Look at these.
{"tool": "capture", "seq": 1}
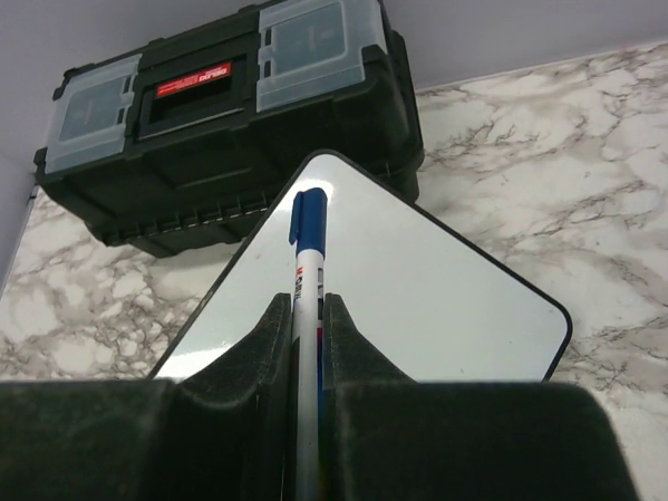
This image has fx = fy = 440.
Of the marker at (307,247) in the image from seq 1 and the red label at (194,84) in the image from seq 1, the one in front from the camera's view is the marker.
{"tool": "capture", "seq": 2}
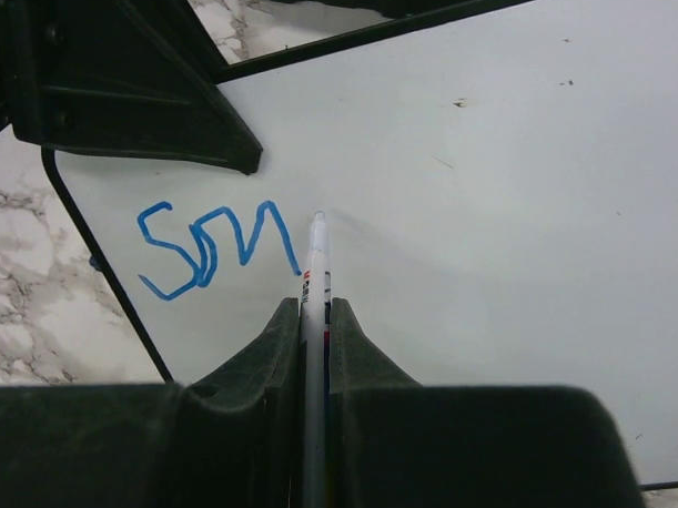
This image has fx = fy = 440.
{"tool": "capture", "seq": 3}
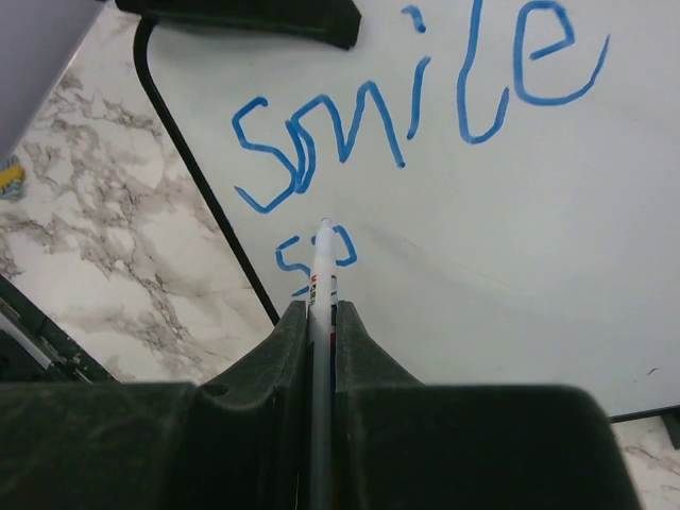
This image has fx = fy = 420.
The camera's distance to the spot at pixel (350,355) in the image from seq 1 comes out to 9.1 cm.
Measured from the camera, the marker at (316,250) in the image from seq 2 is 16.1 cm away.
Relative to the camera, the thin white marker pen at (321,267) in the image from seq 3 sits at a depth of 15.2 cm.
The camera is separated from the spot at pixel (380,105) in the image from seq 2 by 17.4 cm.
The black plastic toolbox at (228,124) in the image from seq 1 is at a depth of 40.6 cm.
